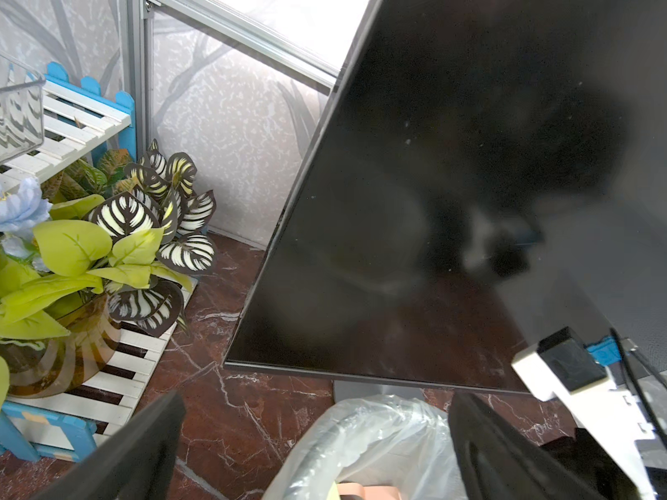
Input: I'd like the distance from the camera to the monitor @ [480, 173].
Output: It's roughly 6.0 in from the lens.
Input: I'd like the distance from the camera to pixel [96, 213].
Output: It's roughly 9.0 in from the lens.
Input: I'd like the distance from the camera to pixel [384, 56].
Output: It's roughly 4.2 in from the lens.
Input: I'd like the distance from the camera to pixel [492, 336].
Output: It's roughly 11.9 in from the lens.
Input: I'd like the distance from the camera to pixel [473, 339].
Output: It's roughly 11.9 in from the lens.
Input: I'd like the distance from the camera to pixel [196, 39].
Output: It's roughly 17.2 in from the lens.
